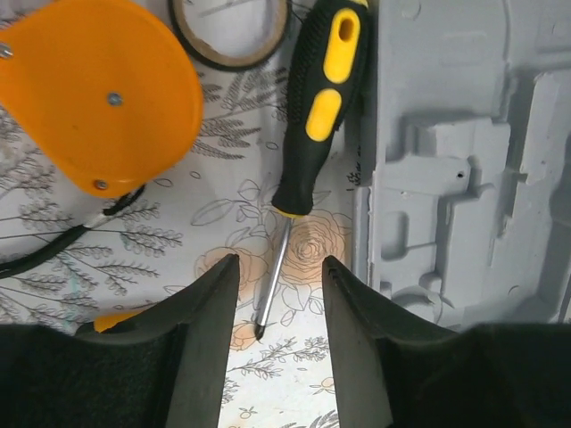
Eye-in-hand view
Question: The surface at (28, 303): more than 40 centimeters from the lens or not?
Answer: no

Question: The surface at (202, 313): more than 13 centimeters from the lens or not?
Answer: no

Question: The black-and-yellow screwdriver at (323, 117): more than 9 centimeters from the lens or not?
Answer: yes

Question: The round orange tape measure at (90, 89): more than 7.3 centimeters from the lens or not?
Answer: yes

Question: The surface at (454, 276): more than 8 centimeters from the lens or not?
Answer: yes

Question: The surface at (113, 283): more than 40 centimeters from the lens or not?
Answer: no

